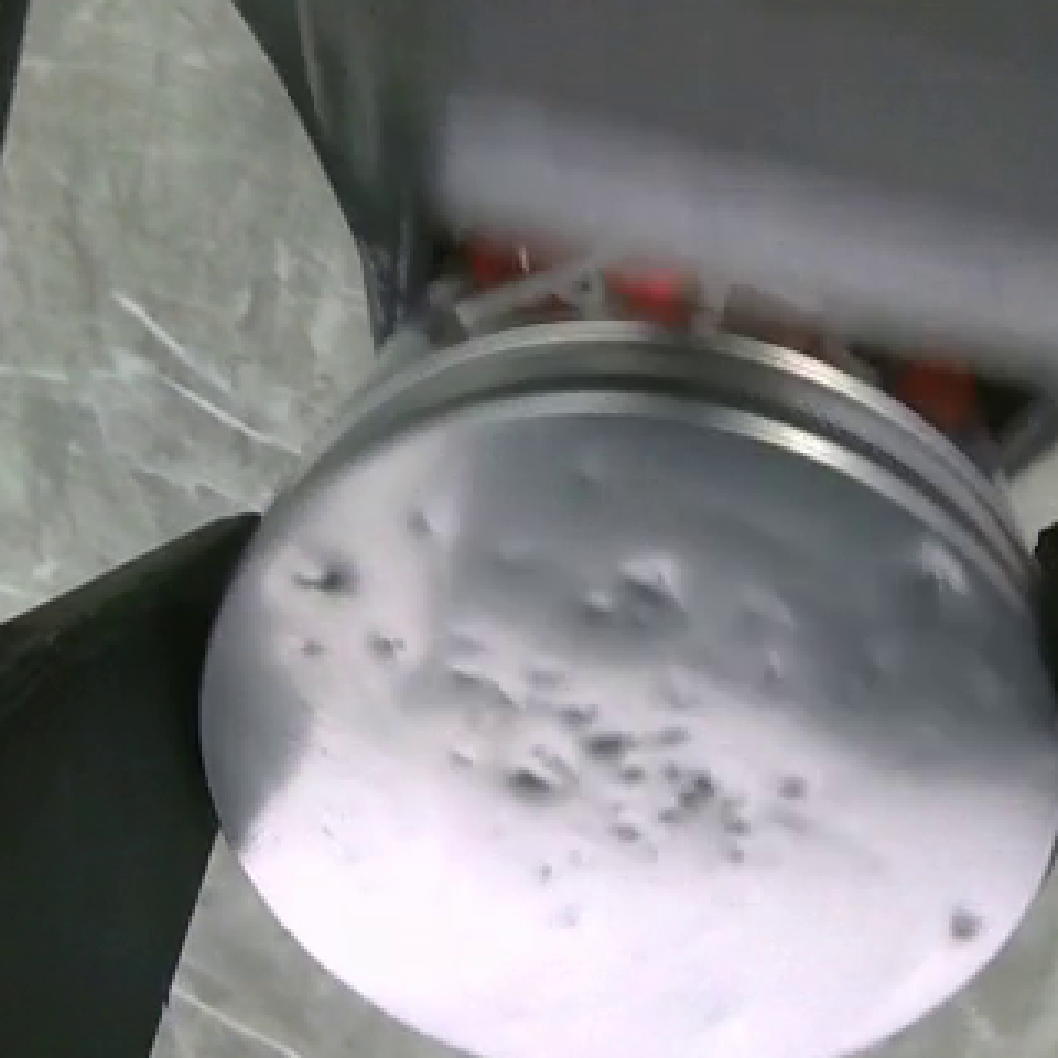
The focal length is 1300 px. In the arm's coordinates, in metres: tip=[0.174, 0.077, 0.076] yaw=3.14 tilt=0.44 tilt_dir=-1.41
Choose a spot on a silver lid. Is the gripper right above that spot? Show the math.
Silver lid: pixel (633, 745)
Going straight down, the gripper lands at: (637, 553)
Offset right in the picture ~ 0.003 m
Offset up in the picture ~ 0.000 m
Picture right, in the arm's axes = (cos(yaw), sin(yaw)) = (cos(3.14), sin(3.14)) = (-1.000, 0.002)
Picture up, in the arm's axes = (-sin(yaw), cos(yaw)) = (-0.002, -1.000)
Move = offset right * picture right + offset up * picture up = 0.003 * (-1.000, 0.002) + 0.000 * (-0.002, -1.000) = (-0.003, 0.000) m
Goal = tip + move = (0.174, 0.077) + (-0.003, 0.000) = (0.171, 0.077) m
Distance to move = sqrt((-0.003)**2 + 0.000**2) = 0.003 m
Lined up (within 0.02 m)? 0.003 < 0.02, so yes
